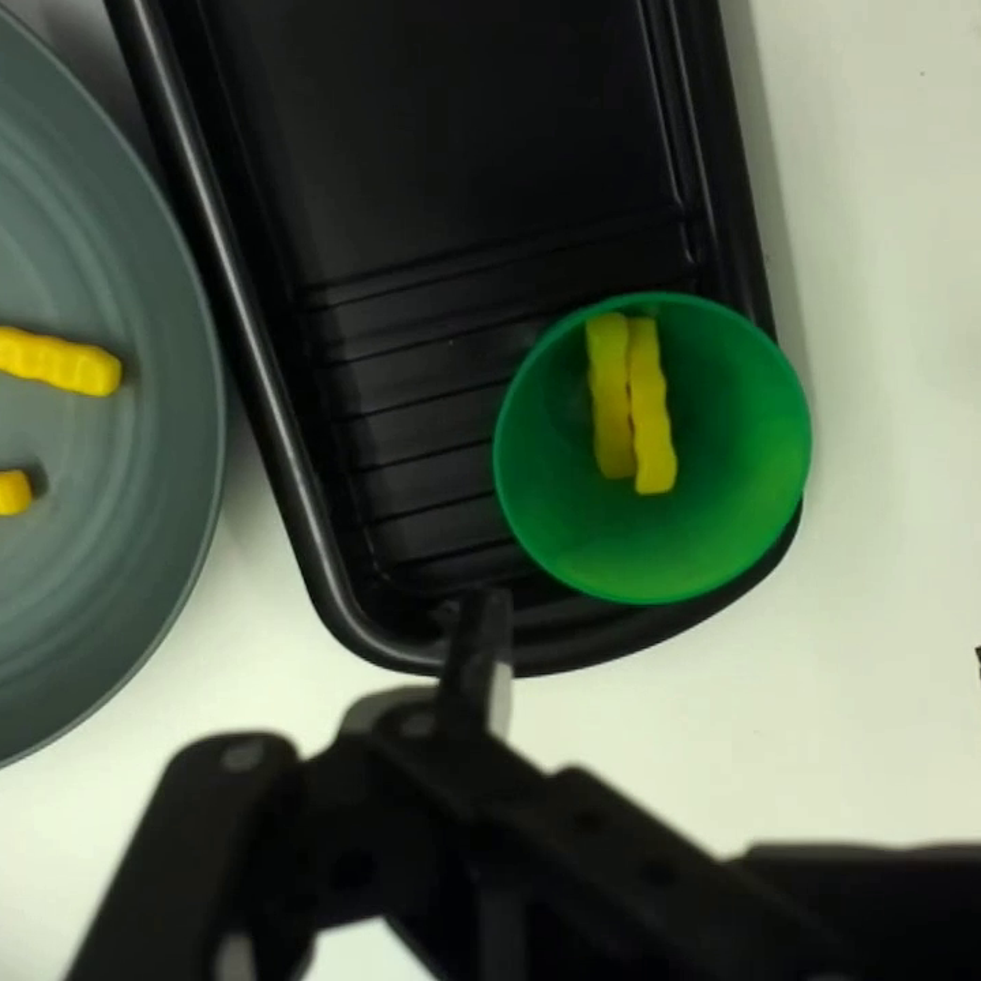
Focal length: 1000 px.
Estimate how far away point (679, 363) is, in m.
0.303
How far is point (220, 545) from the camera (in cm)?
32.8
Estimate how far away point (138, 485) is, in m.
0.310
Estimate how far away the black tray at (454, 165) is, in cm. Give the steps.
Physical span ≈ 15.4 cm
Edges: (228, 353), (760, 262)
Span in pixels = √((760 − 228)² + (353 − 262)²) = 540 px
Depth = focal length × physical span / span in pixels = 1000 × 15.4 / 540 = 28.5 cm
